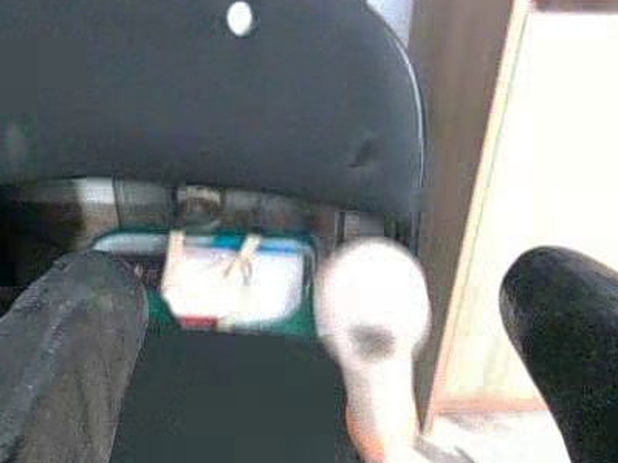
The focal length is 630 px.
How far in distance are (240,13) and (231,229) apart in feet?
2.291

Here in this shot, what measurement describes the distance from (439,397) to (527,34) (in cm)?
55.9

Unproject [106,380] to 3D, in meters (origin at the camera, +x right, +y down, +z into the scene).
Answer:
(-0.027, 0.020, 0.081)

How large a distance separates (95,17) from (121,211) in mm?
624

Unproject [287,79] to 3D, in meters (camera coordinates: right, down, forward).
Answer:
(-0.017, -0.117, 0.497)

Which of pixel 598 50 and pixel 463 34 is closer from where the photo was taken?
pixel 598 50

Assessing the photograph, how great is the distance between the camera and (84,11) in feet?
1.628

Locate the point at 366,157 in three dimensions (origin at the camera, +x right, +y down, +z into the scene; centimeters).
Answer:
(4.5, -5.8, 50.2)

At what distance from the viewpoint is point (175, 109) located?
50.4 cm

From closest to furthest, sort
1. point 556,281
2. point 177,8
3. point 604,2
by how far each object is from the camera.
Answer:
point 556,281 → point 177,8 → point 604,2

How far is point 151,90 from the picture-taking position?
1.649 feet

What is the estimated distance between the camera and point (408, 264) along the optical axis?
156 mm

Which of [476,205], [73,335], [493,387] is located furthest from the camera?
[493,387]

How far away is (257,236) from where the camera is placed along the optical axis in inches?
41.08

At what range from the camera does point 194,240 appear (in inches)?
40.41

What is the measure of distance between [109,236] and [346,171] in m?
0.646

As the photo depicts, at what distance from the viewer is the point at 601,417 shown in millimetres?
78

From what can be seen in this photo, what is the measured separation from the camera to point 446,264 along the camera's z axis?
88.1 cm

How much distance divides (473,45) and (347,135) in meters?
0.345

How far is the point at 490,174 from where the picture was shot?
29.60 inches

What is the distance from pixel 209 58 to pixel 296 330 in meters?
0.475

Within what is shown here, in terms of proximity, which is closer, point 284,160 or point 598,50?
point 284,160

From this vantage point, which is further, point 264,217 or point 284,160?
point 264,217
